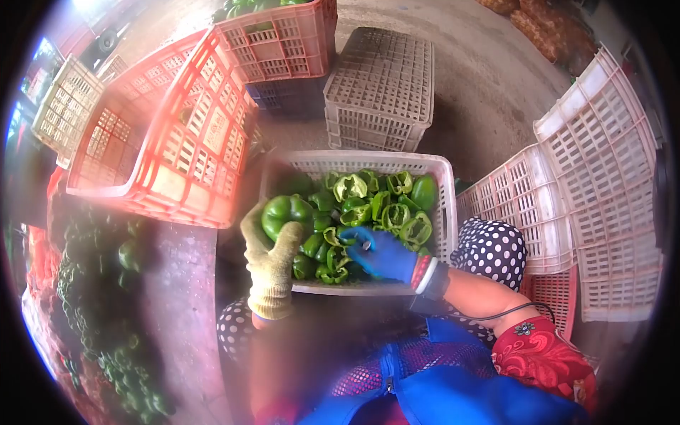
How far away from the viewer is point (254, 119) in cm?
49.8

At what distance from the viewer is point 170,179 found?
0.819ft

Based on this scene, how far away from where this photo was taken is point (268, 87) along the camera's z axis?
68.4 cm

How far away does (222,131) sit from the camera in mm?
376

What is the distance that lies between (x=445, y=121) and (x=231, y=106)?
917 millimetres

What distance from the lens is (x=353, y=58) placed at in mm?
626

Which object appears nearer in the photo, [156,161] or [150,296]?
[156,161]

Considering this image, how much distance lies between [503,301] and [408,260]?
18.3 cm

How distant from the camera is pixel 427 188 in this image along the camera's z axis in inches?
22.94

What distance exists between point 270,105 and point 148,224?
0.642 meters

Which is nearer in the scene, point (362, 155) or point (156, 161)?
point (156, 161)

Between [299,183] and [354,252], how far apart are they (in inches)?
12.76

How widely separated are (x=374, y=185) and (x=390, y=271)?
0.323m

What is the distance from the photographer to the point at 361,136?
724 millimetres

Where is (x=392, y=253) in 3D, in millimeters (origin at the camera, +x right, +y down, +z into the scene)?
(88, 70, 363)

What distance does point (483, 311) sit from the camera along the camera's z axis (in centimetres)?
27.7

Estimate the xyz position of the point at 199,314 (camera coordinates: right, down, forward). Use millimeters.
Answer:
(-338, 254, 410)

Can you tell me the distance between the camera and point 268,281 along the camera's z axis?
0.270 metres

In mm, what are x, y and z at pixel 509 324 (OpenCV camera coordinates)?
(257, 176, 225)

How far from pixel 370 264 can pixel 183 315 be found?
48.8cm
